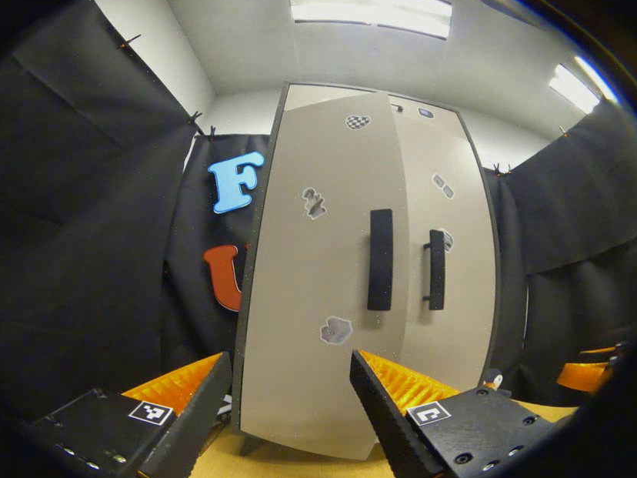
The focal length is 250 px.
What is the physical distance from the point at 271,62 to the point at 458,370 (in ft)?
6.87

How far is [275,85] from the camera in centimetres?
159.4

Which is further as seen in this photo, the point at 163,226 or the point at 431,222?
the point at 163,226

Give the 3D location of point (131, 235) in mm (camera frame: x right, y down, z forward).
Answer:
(-565, -15, 590)

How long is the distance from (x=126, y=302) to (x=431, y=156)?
921 millimetres

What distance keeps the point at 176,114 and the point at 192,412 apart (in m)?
1.10

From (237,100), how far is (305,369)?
78.42 inches

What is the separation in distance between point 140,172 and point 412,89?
2.02 meters

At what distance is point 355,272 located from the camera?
0.35 meters

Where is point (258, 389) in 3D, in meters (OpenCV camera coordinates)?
(-0.092, 0.280, 0.323)

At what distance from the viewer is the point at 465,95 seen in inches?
58.40

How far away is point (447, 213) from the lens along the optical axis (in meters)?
0.43

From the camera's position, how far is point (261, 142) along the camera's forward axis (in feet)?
3.26

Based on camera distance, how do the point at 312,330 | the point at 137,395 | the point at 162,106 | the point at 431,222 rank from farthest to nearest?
the point at 162,106 → the point at 431,222 → the point at 312,330 → the point at 137,395

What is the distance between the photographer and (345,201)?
0.39 meters

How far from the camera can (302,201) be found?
1.339 feet

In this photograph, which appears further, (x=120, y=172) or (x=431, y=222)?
(x=120, y=172)

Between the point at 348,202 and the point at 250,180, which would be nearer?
the point at 348,202

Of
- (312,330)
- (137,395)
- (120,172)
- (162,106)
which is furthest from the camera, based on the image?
(162,106)

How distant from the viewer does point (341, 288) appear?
0.35 metres

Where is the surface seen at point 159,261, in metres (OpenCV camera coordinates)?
(-0.546, 0.085, 0.719)

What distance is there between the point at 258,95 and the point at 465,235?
6.093 feet

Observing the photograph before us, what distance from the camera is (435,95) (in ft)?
5.16
